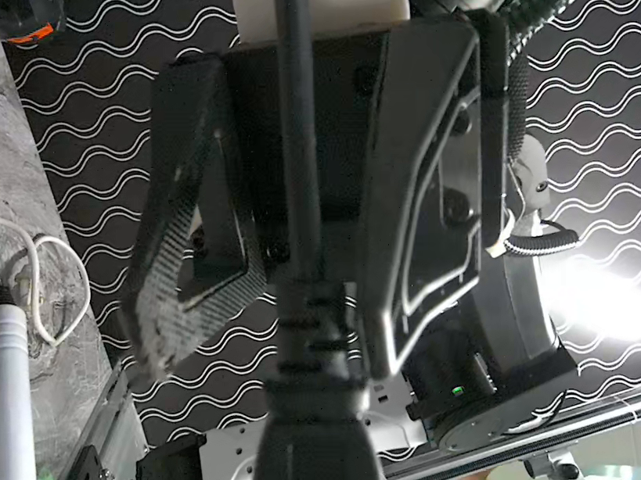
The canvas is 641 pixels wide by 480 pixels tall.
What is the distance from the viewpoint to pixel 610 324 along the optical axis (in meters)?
0.869

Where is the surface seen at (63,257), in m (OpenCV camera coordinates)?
(-0.325, 0.020, 0.634)

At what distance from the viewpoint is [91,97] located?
2.278 ft

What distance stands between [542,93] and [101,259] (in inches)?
26.29

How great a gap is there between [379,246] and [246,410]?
73.5cm

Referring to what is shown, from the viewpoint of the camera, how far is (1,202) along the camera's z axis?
1.662 ft

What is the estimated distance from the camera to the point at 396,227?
0.363ft

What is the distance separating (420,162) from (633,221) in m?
0.850

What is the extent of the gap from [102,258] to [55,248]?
0.368ft

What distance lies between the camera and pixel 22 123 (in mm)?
625

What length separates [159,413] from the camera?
2.562 ft

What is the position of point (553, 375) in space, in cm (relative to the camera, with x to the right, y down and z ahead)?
(15.6, 8.6, 36.8)

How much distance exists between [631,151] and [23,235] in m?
0.827

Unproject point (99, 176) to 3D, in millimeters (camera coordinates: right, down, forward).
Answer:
(-311, -83, 711)

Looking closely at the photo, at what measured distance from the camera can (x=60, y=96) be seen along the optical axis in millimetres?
688

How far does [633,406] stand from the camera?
88.5 cm

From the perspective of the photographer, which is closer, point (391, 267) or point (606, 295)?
point (391, 267)

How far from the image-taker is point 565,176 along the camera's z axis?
806 millimetres

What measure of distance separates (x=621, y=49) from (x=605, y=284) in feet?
1.062
